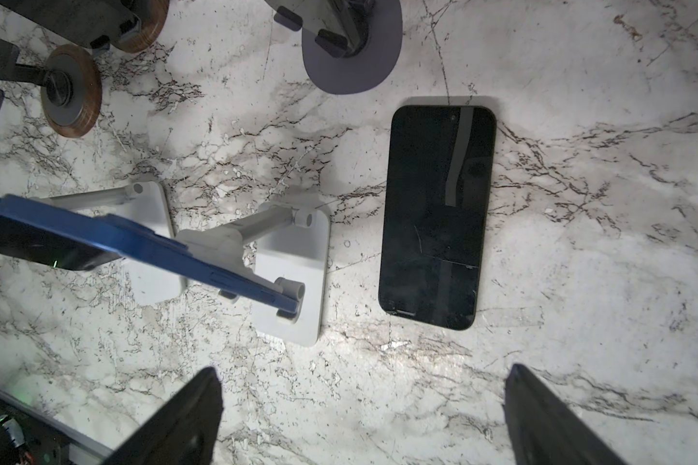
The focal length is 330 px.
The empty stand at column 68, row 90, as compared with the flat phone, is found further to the left in the image.
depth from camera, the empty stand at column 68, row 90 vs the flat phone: farther
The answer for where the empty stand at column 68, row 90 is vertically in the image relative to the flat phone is up.
